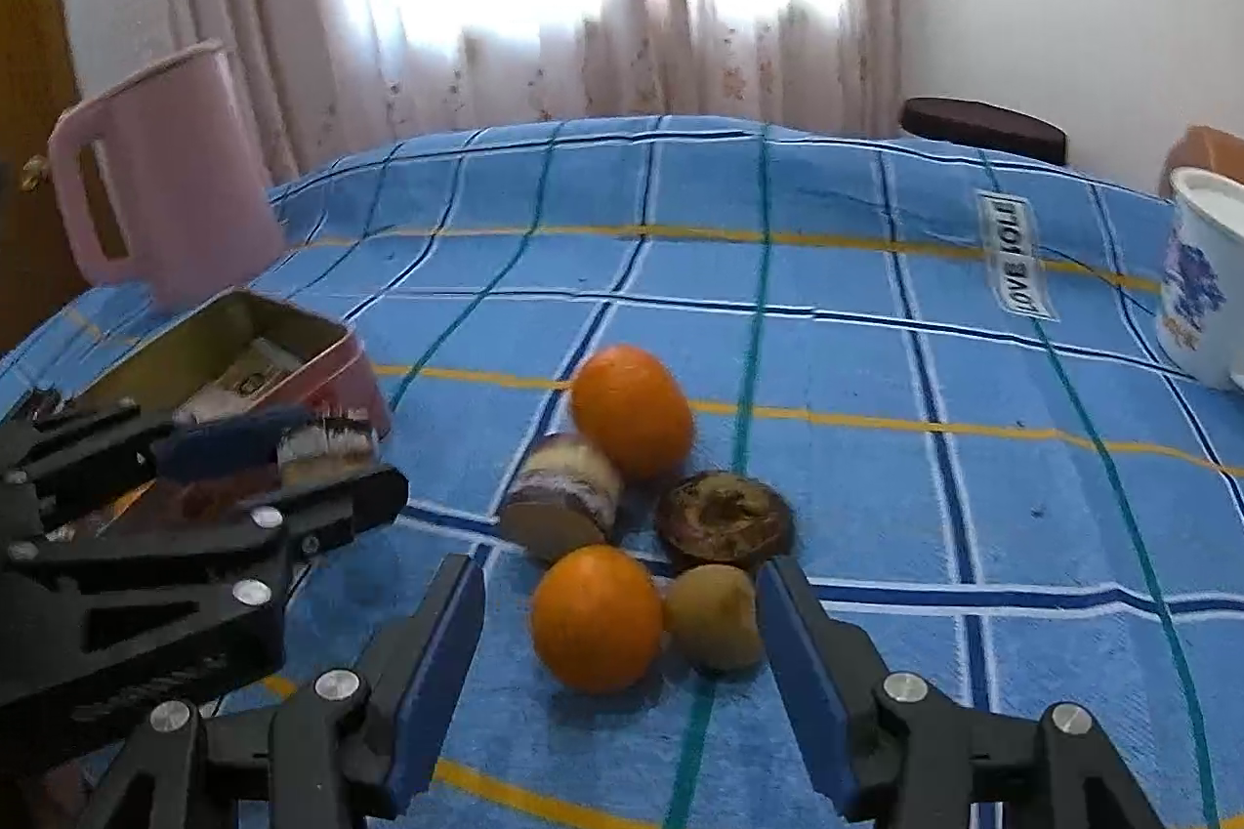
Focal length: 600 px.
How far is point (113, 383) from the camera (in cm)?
23.8
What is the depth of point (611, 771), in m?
0.13
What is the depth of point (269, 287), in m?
0.40
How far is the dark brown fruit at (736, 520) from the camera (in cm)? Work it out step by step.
Real span ~ 4.0 cm
Endpoints: (655, 520), (794, 520)
Apparent span = 794 - 655 = 139 px
Distance = focal length * real span / apparent span = 600 * 4.0 / 139 = 17.3 cm
